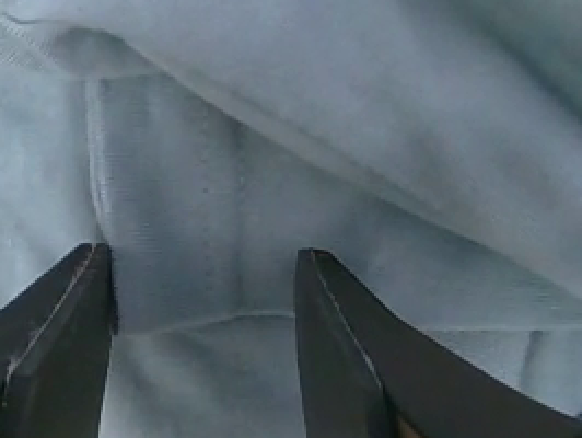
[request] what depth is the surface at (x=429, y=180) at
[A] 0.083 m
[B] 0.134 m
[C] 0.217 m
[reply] B
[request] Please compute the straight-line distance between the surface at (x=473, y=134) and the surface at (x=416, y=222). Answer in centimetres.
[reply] 2.2 cm.
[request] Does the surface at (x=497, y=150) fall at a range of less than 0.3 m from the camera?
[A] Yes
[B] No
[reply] A
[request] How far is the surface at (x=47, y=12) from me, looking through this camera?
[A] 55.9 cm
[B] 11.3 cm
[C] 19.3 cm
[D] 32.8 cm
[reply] B
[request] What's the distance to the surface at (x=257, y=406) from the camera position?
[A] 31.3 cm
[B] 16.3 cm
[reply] B
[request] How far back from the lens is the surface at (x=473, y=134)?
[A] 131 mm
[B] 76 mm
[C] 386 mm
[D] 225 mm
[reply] A
